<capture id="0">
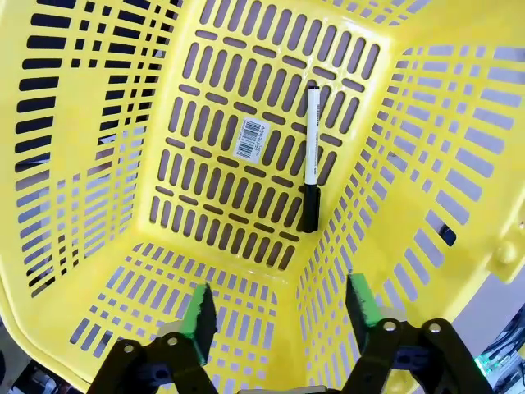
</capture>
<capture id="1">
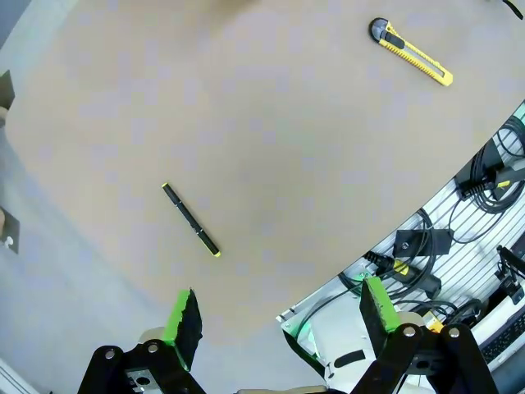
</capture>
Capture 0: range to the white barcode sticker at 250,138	268mm
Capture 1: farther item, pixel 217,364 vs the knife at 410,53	pixel 217,364
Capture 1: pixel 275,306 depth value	477mm
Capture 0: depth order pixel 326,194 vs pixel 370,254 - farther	pixel 326,194
